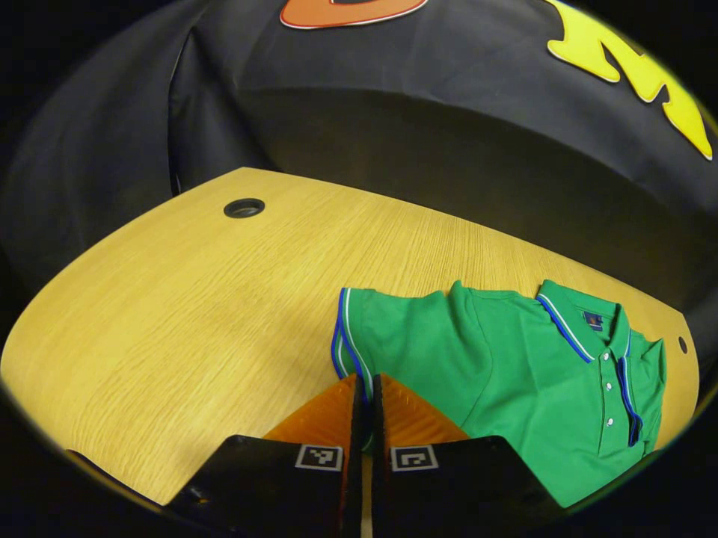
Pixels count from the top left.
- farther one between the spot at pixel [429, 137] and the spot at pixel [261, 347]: the spot at pixel [429, 137]
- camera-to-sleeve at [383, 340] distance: 15.4 cm
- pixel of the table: [203, 299]
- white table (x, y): not in frame
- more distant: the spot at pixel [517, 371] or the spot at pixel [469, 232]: the spot at pixel [469, 232]
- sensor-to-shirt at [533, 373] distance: 12.9 cm
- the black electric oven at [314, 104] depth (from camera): no black electric oven visible
